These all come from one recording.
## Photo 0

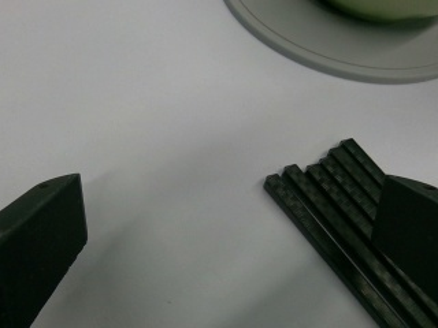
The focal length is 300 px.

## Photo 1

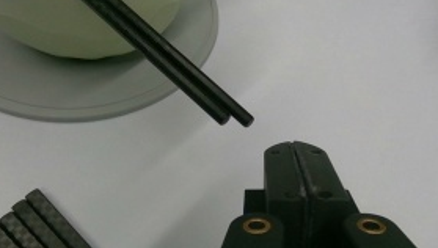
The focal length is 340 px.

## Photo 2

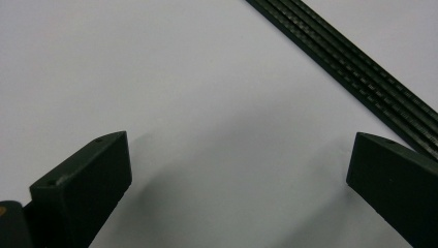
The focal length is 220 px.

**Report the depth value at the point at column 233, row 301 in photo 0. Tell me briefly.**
9.9 cm or so.

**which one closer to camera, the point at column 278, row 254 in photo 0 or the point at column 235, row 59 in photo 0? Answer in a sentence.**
The point at column 278, row 254 in photo 0 is nearer.

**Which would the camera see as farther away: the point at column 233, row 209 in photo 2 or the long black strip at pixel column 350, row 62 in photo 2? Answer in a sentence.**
The long black strip at pixel column 350, row 62 in photo 2, it's more distant.

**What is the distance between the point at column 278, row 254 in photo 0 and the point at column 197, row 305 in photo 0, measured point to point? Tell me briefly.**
roughly 3.3 cm

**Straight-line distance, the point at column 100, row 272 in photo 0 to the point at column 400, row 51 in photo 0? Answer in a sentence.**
I get 16.9 cm.

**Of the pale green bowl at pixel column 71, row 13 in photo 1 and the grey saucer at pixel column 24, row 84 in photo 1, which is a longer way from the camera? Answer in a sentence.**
The grey saucer, it's more distant.

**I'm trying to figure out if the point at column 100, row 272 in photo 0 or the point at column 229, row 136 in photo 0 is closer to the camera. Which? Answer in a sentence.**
The point at column 100, row 272 in photo 0 is in front.

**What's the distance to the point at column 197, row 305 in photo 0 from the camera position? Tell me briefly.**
About 9.7 cm from the camera.

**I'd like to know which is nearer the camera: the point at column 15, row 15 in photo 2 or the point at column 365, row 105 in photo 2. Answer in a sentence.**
I'd say the point at column 365, row 105 in photo 2.

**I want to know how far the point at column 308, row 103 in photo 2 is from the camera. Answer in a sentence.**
It's 11.8 cm away.

